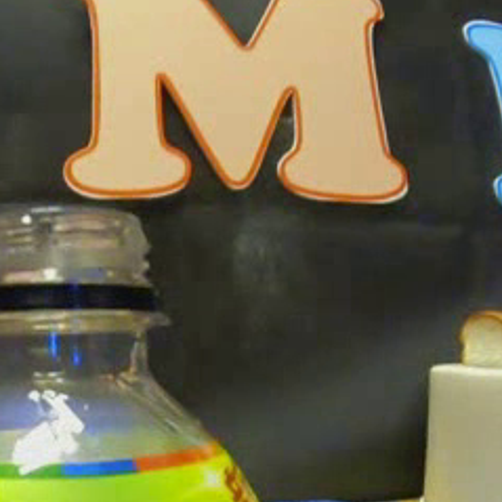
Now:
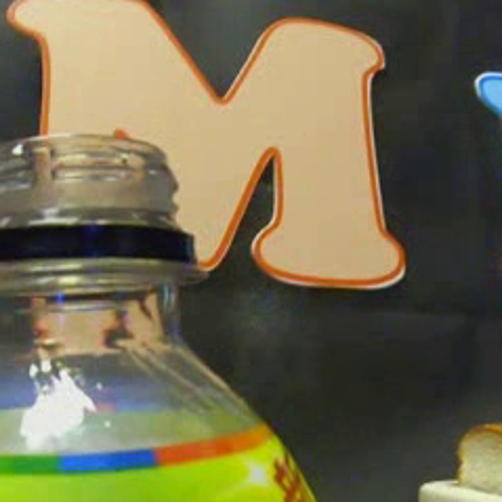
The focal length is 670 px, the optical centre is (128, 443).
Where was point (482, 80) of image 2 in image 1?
[470, 27]
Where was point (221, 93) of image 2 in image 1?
[245, 41]
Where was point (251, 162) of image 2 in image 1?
[272, 99]
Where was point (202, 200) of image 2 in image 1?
[232, 131]
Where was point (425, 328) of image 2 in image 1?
[427, 236]
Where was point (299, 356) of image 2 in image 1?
[318, 260]
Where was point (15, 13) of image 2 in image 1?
out of view
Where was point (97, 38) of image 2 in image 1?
out of view
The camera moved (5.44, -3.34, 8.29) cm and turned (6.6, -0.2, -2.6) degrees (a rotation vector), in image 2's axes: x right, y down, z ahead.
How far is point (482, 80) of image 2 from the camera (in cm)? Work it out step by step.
In image 1: (470, 27)
Lens distortion: too large to triangulate
Depth ≈ 57.7 cm
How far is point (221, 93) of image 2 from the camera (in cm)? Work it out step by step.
In image 1: (245, 41)
Lens distortion: too large to triangulate
Depth ≈ 53.7 cm
